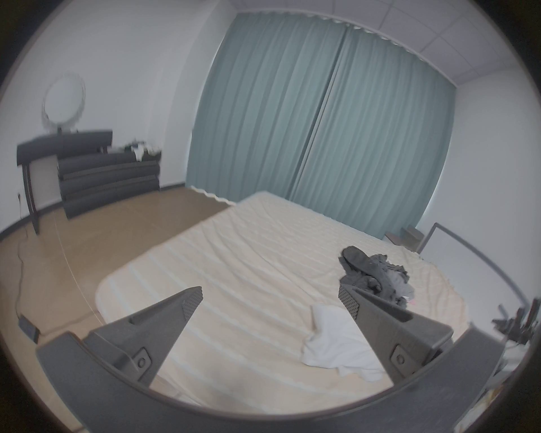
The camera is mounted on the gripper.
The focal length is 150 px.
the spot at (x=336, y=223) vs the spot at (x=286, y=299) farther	the spot at (x=336, y=223)
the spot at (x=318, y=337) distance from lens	1.0 feet
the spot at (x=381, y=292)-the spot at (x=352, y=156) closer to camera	the spot at (x=381, y=292)
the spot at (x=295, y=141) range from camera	5.1 feet
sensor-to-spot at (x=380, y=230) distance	5.3 feet
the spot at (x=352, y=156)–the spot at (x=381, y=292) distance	4.8 feet
